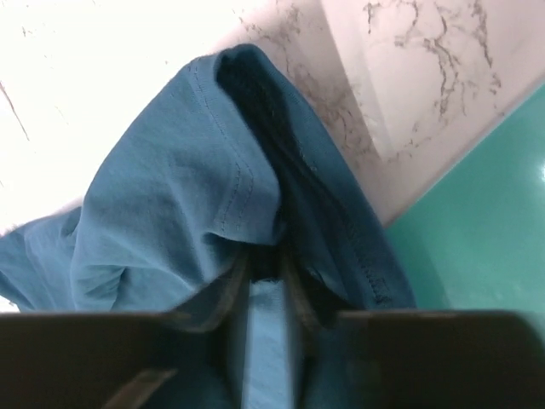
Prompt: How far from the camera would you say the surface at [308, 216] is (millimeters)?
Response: 131 millimetres.

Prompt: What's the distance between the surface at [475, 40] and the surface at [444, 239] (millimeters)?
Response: 60 millimetres.

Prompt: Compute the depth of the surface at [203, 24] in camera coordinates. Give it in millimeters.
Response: 136 millimetres.

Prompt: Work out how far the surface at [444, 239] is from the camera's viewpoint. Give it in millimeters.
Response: 111 millimetres.

